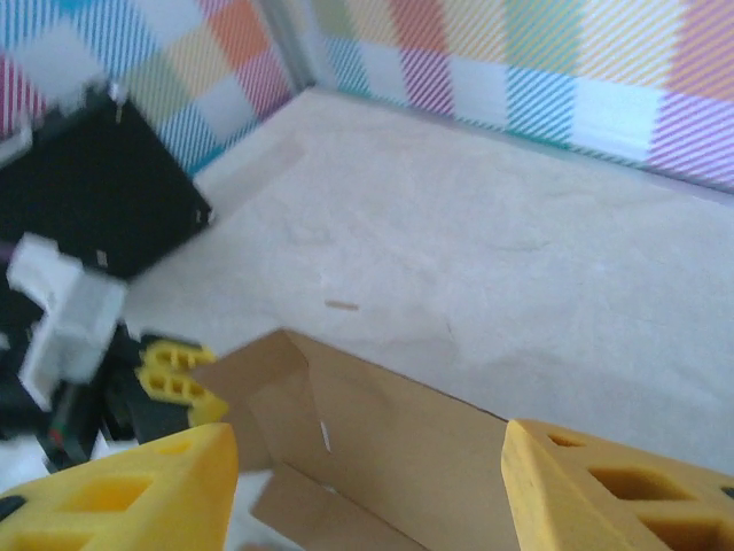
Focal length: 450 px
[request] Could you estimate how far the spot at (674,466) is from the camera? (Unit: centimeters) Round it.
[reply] Roughly 7cm.
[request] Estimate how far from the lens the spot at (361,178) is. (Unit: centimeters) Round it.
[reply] Roughly 60cm.
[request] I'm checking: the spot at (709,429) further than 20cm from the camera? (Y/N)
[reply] Y.
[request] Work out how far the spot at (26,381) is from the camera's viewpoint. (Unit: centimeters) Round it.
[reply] Roughly 23cm.
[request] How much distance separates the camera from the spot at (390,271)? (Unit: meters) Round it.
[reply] Roughly 0.49m.
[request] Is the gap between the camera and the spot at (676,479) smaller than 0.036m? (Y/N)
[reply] N.
